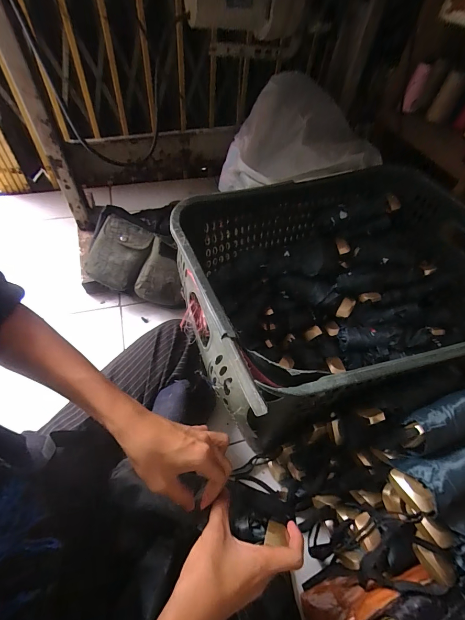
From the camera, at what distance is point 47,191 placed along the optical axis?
100.7 centimetres

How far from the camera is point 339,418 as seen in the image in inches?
16.63

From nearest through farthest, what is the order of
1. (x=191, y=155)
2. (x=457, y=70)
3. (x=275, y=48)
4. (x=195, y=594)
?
(x=195, y=594) → (x=457, y=70) → (x=275, y=48) → (x=191, y=155)

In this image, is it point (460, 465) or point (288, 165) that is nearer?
point (460, 465)

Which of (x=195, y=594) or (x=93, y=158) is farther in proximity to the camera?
(x=93, y=158)

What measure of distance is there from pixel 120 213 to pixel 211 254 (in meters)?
0.29

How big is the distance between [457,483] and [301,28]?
37.66 inches

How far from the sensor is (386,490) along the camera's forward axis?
385mm

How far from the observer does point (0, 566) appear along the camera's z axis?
0.24 m

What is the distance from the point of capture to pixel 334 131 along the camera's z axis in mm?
753

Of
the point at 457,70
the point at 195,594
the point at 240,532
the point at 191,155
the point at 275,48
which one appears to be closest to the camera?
the point at 195,594

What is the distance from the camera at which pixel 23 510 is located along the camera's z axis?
26.4 centimetres

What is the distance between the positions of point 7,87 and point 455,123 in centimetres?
109.9

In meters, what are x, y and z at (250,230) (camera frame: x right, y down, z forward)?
(0.036, -0.164, 0.617)

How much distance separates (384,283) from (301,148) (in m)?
0.40

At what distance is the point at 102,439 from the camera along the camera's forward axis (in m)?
0.47

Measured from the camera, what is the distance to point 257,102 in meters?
0.77

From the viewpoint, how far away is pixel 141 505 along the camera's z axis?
0.35 meters

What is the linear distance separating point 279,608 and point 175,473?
12.44 inches

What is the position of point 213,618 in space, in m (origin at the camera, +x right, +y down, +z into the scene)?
(-0.016, 0.263, 0.255)

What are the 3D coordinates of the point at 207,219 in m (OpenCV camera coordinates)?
(-0.045, -0.164, 0.545)

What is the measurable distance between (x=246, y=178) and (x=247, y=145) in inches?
3.25
